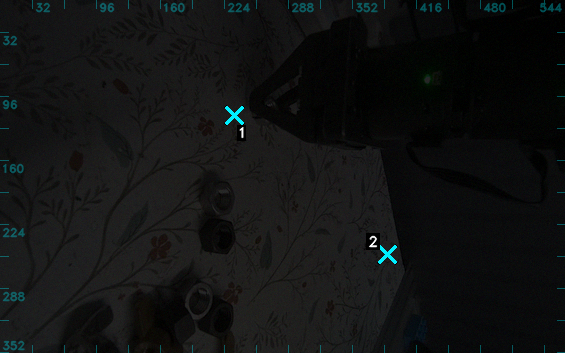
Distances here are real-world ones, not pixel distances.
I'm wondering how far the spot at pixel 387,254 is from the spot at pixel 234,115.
about 38.1 centimetres
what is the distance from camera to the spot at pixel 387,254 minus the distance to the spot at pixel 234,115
about 25.7 centimetres
